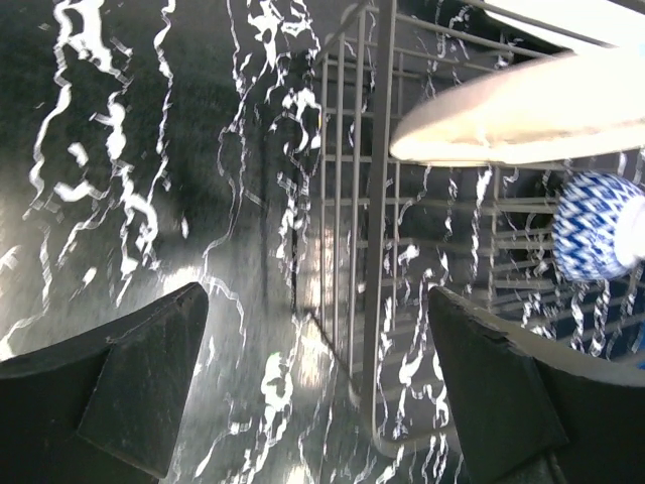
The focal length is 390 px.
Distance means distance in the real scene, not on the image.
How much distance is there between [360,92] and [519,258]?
289 mm

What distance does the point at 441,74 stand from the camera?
321mm

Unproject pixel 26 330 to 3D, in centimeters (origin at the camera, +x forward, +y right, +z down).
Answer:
(21.4, -16.4, 4.6)

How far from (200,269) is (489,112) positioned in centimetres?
18.9

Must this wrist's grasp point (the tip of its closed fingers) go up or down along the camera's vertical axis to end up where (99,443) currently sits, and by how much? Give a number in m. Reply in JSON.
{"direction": "down", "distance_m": 0.019}

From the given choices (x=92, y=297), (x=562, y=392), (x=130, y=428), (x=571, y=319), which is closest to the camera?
(x=562, y=392)

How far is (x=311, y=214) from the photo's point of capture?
0.285m

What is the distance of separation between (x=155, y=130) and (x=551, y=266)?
1.371 feet

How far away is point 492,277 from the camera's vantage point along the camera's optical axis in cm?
38.9

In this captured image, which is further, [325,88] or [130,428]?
[325,88]

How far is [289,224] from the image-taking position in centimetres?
27.8

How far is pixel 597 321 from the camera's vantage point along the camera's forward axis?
500 millimetres

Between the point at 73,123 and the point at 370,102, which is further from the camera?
the point at 370,102

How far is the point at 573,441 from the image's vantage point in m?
0.065

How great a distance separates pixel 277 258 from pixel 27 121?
160 mm

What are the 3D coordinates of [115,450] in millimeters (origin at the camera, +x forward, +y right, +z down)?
(82, -44, 43)

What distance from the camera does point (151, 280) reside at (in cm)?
24.1

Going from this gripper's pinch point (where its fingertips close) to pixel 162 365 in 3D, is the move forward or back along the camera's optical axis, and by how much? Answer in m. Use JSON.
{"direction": "back", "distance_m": 0.043}

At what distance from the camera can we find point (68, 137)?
209mm

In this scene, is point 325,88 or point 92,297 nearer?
point 92,297

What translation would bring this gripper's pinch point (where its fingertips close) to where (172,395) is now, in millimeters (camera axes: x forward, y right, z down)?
(-35, -42, 24)

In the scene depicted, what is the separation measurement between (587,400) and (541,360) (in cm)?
1.8

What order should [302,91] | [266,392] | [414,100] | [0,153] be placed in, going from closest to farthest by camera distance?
1. [0,153]
2. [302,91]
3. [266,392]
4. [414,100]

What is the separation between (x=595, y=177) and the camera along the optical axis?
1.241ft

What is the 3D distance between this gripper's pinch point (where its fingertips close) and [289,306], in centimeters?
14.3

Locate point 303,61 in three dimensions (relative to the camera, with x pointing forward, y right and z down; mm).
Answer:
(264, -14, -125)

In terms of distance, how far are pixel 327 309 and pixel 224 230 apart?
10.1cm
